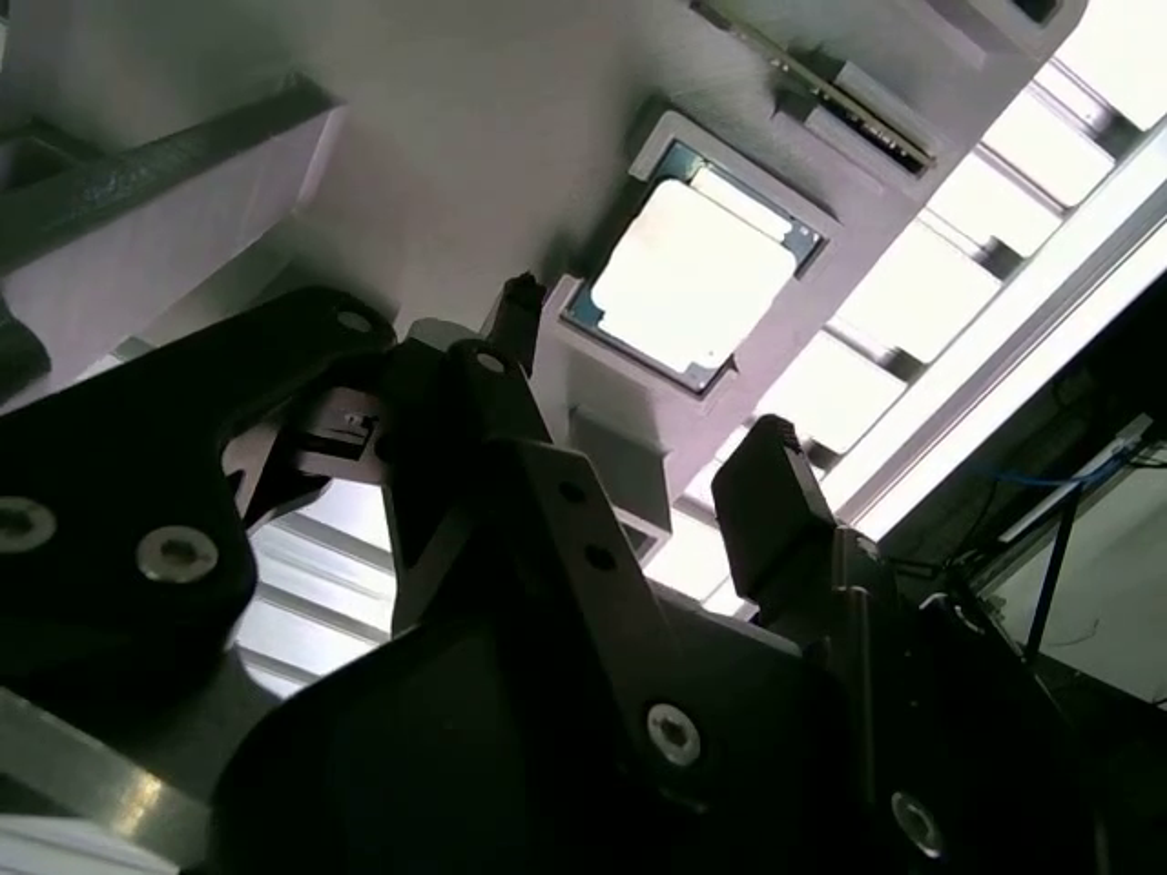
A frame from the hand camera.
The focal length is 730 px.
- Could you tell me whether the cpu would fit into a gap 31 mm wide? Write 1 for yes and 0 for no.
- 0
